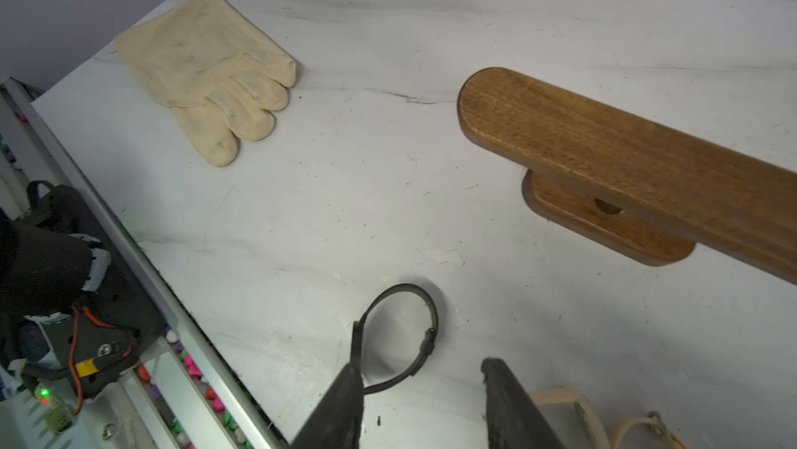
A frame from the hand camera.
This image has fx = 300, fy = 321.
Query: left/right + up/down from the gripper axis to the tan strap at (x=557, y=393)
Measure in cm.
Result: 8.6 to the right; 9.8 down
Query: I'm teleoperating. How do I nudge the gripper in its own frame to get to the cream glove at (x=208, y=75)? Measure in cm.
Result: 24.0 to the left; 6.0 up; 29.3 forward
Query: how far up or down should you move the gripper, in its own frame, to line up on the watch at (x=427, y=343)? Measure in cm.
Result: 9.4 down
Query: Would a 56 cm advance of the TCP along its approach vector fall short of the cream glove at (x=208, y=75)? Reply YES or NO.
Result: NO
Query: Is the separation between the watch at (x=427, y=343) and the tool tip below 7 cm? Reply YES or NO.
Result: NO
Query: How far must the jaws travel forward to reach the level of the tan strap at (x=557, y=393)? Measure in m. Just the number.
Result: 0.060
